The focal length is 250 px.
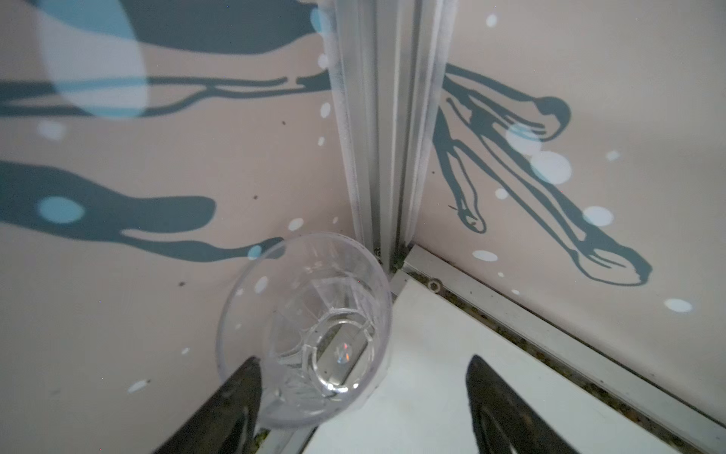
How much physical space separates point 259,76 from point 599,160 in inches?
6.01

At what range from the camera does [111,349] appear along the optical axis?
0.097 metres

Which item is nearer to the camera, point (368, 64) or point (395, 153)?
point (368, 64)

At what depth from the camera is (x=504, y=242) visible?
0.185m

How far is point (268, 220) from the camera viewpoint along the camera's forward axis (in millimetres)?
135

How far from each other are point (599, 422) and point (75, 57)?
281 millimetres

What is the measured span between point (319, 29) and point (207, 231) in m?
0.093

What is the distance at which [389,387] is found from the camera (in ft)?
0.578

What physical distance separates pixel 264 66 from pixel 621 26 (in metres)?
0.126

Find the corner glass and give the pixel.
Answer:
[304,330]

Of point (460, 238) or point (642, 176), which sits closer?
point (642, 176)

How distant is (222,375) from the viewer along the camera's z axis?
132 millimetres

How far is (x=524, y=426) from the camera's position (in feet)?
0.208

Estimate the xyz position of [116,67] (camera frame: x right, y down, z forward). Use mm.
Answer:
(-63, -37, 66)

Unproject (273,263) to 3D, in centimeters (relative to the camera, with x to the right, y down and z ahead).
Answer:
(-5.3, 2.4, 15.4)

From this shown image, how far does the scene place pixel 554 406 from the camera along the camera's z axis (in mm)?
163

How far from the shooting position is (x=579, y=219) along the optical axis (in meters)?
0.141
